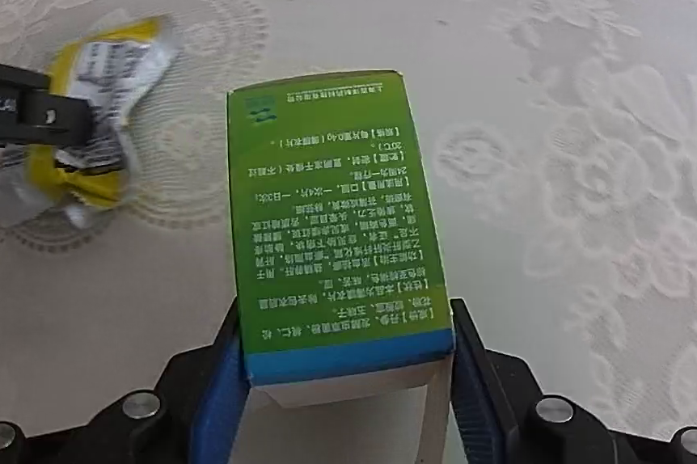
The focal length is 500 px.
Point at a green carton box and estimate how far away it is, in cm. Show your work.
Position in the image: (339, 271)
Edge pixels: (233, 238), (431, 212)
Apparent size = sqrt((431 - 233)^2 + (238 - 212)^2) = 200 px
Physical size: about 4.5 cm
Distance from the camera = focal length * physical size / apparent size = 500 * 4.5 / 200 = 11.2 cm
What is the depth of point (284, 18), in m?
0.217
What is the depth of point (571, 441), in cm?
6.5
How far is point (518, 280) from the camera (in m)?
0.168
